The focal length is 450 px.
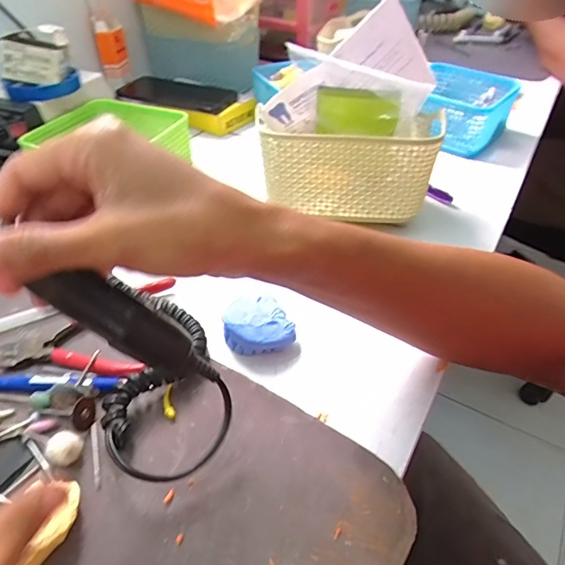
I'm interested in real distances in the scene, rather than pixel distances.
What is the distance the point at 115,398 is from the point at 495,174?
52.2 cm

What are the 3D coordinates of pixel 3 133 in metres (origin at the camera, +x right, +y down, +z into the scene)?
(-0.294, -0.158, 0.473)

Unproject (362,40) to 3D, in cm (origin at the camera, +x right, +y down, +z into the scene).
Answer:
(7.0, -21.1, 39.1)

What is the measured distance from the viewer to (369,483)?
0.26 metres

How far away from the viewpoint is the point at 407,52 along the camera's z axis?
41.9 cm

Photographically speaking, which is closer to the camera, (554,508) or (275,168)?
(275,168)

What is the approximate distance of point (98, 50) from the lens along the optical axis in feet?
2.04

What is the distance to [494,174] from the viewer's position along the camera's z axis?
57.5 centimetres

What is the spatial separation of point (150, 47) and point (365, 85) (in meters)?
0.42

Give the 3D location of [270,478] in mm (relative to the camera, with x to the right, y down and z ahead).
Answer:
(-7, 113, 259)

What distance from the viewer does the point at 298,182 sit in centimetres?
40.3

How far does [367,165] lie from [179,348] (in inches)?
9.35

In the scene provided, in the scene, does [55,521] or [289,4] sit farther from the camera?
[289,4]

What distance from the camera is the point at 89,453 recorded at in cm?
26.6

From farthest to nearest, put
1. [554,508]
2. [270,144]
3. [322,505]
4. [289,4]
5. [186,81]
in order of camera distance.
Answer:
[554,508]
[289,4]
[186,81]
[270,144]
[322,505]

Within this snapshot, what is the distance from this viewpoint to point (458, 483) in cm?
56.0

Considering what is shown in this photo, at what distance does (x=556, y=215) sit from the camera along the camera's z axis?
0.93 m

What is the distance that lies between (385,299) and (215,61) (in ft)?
1.70

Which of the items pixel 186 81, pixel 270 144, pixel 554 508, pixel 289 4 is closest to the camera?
pixel 270 144

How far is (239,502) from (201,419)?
0.190ft

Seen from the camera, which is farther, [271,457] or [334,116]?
[334,116]

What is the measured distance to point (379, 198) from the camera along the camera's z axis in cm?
40.6

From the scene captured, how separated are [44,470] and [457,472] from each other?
50.1 cm
